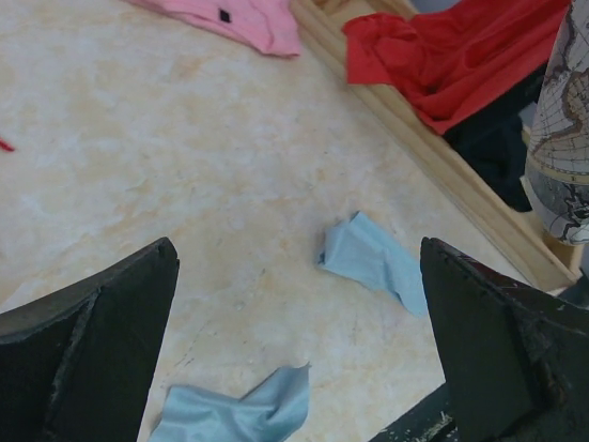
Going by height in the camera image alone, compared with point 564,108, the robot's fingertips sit lower.
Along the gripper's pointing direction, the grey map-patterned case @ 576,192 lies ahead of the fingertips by 6 cm.
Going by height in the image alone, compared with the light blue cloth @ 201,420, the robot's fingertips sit higher.
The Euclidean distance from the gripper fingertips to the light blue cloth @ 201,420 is 25 cm.
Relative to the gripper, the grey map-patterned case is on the right.
